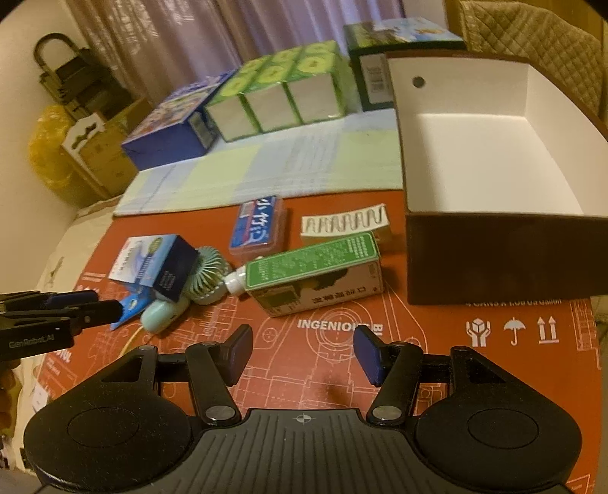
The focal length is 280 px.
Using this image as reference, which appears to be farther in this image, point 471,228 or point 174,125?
point 174,125

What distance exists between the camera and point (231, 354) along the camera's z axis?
10.0cm

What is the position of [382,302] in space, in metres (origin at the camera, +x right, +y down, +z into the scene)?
(0.072, 0.035, 0.253)

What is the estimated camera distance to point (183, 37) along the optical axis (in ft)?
3.71

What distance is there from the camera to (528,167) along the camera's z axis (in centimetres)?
27.8

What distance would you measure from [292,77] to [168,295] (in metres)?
0.39

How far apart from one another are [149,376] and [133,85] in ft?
7.07

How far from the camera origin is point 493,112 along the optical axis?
1.136ft

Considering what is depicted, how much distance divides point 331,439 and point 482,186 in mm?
341

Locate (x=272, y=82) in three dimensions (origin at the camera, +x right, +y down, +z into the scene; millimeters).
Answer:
(-53, -309, 416)

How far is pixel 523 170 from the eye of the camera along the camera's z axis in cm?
27.8

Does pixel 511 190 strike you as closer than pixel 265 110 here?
Yes

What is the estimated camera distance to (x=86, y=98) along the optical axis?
47.21 inches

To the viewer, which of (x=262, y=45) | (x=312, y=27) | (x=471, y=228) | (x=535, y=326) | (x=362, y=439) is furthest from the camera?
(x=262, y=45)

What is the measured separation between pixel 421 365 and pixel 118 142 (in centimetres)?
139.5

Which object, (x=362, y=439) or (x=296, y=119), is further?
(x=296, y=119)

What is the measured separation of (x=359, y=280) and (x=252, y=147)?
361mm

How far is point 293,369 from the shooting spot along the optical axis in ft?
0.79

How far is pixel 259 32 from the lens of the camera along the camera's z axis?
3.628 feet

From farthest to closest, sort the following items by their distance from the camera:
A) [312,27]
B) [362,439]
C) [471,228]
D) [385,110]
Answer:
[312,27], [385,110], [471,228], [362,439]

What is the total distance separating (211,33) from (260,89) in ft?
4.12

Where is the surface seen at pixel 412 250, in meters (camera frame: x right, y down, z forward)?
(0.070, -0.009, 0.175)

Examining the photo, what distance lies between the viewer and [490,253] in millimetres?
159
